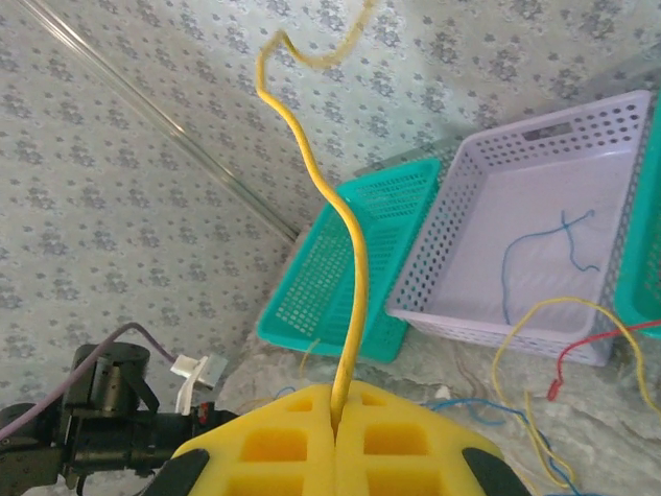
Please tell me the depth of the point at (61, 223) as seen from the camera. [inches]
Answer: 29.9in from the camera.
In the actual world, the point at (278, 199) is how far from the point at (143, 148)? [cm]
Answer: That's roughly 32.8cm.
